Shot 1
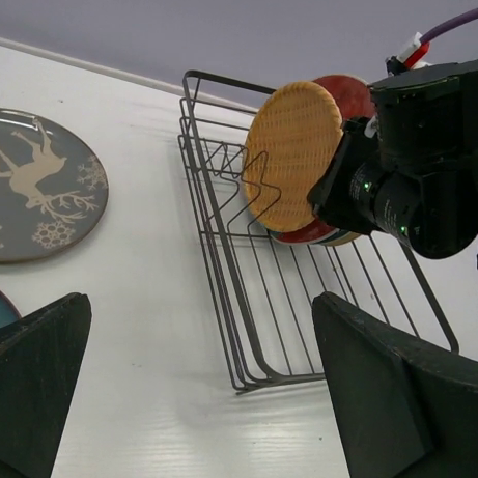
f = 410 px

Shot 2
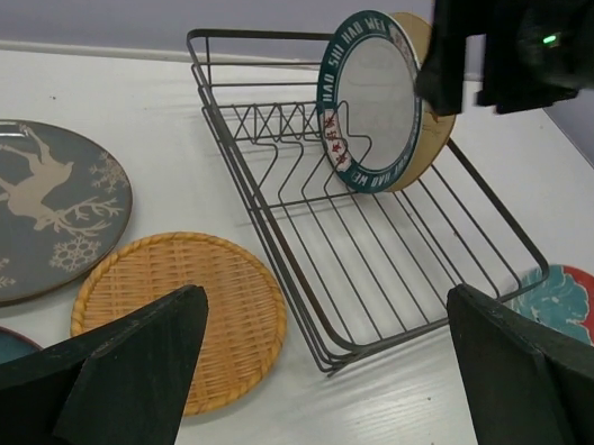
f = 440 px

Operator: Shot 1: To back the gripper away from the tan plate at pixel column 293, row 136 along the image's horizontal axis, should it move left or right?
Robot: left
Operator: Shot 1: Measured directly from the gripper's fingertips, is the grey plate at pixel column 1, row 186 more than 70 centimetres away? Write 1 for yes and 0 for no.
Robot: 0
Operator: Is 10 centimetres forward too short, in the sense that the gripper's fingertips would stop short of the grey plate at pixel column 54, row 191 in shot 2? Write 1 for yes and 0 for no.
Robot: 1
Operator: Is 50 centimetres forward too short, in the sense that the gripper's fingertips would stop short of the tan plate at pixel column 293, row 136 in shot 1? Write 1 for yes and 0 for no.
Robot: 0
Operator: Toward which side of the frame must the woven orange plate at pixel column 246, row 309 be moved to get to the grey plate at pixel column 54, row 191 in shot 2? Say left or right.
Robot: left
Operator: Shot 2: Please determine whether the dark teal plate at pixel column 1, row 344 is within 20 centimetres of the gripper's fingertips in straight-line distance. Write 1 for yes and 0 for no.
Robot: 0
